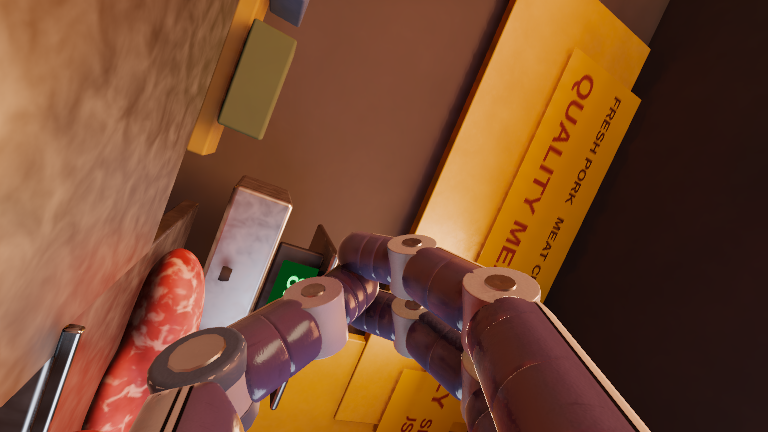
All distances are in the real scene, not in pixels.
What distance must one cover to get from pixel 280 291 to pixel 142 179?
809 millimetres

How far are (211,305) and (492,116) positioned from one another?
5.730 feet

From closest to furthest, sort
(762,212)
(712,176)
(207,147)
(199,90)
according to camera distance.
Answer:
(199,90) < (207,147) < (762,212) < (712,176)

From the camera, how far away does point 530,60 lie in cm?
192.6

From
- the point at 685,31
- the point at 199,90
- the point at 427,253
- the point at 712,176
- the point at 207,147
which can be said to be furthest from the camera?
the point at 685,31

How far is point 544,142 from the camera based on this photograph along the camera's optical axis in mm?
2049

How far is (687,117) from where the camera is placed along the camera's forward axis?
1983 millimetres

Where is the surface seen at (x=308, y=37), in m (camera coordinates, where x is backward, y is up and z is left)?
(-1.661, 0.915, 0.387)

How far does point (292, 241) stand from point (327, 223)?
0.224 meters

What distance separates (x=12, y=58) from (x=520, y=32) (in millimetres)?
2174

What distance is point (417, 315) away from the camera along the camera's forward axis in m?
0.106

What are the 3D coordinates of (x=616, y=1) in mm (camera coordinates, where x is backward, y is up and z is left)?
(-2202, 1457, -1580)

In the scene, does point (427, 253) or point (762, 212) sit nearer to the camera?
point (427, 253)

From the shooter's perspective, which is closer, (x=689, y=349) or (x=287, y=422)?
(x=689, y=349)

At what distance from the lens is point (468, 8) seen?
189.0 cm

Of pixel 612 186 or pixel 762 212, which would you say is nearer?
pixel 762 212

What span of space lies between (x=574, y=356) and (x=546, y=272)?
2.549 metres

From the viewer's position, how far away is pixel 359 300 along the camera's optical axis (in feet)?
0.353

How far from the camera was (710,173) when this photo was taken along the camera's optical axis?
178.8 cm

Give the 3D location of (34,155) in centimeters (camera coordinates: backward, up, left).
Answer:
(-24.9, 4.7, 26.9)

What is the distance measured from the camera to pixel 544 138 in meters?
2.043

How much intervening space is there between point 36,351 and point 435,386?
7.341 feet

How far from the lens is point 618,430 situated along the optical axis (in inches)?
1.63
